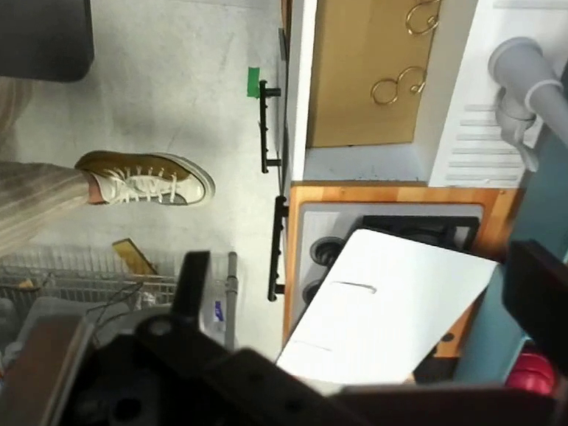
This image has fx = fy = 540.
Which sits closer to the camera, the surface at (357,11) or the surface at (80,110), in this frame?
The surface at (357,11).
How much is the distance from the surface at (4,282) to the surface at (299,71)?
46.0 in.
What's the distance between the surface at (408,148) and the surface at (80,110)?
33.9 in.
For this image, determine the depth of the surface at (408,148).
28.4 in.
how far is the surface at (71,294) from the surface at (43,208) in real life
28.1 in.
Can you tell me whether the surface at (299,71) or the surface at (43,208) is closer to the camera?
The surface at (299,71).
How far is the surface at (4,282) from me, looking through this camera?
55.4 in.
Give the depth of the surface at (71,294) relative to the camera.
55.8 in.
